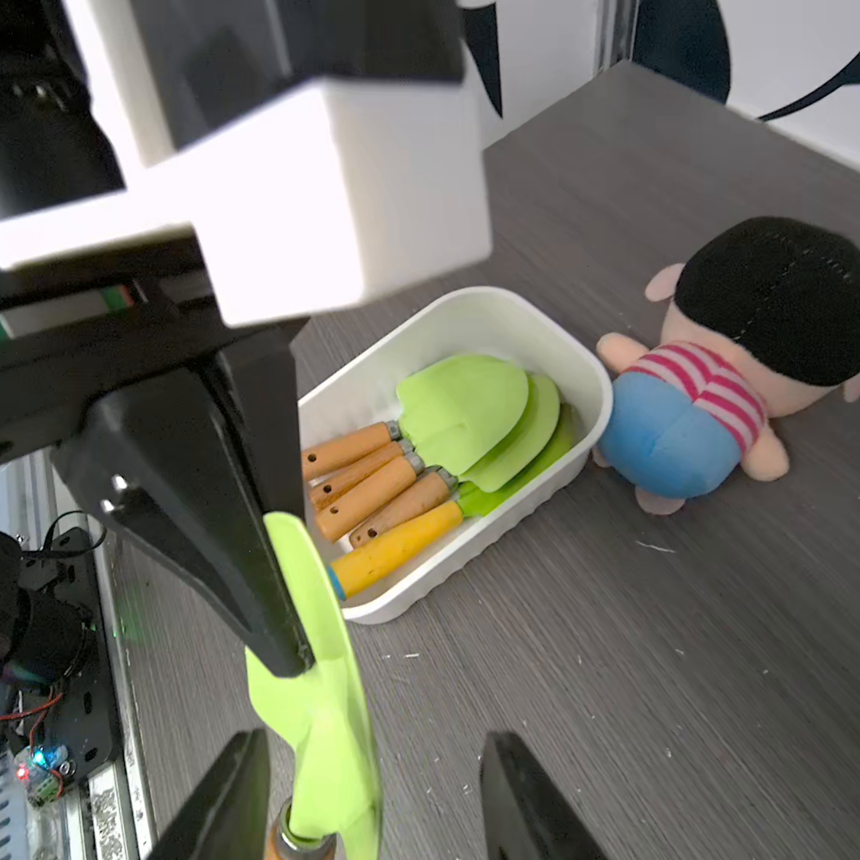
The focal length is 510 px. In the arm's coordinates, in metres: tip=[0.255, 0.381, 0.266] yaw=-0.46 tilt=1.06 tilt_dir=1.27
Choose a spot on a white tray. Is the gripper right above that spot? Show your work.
White tray: pixel (479, 319)
Where the gripper would land: (504, 800)
Offset right in the image ~ 0.019 m (as if seen from straight overhead; perspective puts the point's pixel left of the landing spot)
Offset up in the image ~ 0.301 m
Image right, in the arm's axes = (cos(yaw), sin(yaw)) = (cos(-0.46), sin(-0.46)) = (0.896, -0.444)
Image up, in the arm's axes = (-sin(yaw), cos(yaw)) = (0.444, 0.896)
Move = offset right * image right + offset up * image up = 0.019 * (0.896, -0.444) + 0.301 * (0.444, 0.896) = (0.151, 0.261) m
Target = tip + move = (0.255, 0.381) + (0.151, 0.261) = (0.406, 0.642) m
Distance to move = sqrt(0.151**2 + 0.261**2) = 0.302 m
Lined up (within 0.02 m)? 0.302 >= 0.02, so no
